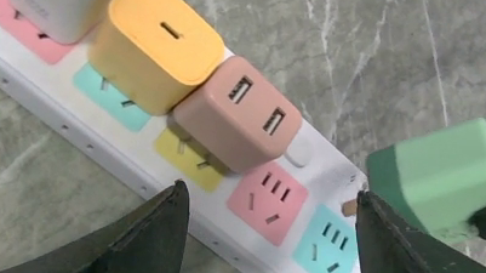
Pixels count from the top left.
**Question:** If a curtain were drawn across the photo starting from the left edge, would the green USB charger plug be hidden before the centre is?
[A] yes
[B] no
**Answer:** B

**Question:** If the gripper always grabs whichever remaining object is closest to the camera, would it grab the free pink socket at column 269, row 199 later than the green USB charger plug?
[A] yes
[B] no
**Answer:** A

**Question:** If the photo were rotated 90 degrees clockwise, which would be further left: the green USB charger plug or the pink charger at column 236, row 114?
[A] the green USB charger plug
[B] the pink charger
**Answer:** A

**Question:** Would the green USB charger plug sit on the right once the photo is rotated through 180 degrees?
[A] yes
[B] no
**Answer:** B

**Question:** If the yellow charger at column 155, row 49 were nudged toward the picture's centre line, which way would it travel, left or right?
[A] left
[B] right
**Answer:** B

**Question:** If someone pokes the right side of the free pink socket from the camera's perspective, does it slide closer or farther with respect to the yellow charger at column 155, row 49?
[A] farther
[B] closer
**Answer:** B

